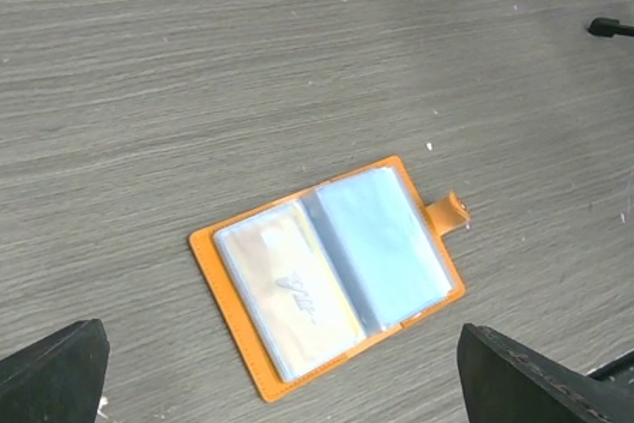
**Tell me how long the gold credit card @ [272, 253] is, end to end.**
9.3 cm

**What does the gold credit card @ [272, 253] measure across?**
5.8 cm

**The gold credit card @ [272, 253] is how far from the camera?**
35.5 cm

